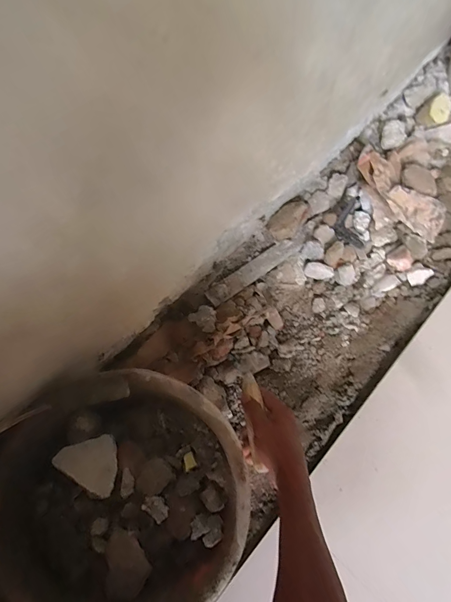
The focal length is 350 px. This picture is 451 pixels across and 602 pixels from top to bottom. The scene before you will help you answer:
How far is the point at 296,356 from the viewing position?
24.50 inches

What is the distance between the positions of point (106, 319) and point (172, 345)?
179 millimetres

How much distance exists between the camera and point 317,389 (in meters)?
0.597

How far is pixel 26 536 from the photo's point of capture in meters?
0.389

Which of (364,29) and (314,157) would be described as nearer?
(364,29)

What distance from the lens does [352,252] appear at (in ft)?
2.168

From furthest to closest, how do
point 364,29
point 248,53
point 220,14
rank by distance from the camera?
point 364,29 > point 248,53 > point 220,14

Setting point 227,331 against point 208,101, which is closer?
point 208,101

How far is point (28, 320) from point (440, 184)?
30.89 inches

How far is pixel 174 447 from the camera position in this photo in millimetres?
454

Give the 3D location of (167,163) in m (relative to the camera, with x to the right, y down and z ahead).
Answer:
(-0.049, -0.116, 0.294)

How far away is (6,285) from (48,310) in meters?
0.067

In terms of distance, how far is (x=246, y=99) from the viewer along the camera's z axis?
32.0 cm

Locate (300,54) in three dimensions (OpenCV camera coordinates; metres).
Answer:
(0.073, -0.241, 0.341)

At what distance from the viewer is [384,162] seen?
0.694 meters

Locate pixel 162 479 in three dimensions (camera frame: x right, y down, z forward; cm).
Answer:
(-7.6, 21.5, 41.9)

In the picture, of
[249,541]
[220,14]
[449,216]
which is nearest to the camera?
[220,14]

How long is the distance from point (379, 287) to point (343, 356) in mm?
156

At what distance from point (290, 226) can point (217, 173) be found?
0.906 ft

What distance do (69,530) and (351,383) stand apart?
1.519 ft

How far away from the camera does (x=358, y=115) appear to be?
2.081 feet

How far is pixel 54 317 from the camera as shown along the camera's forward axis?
1.074ft
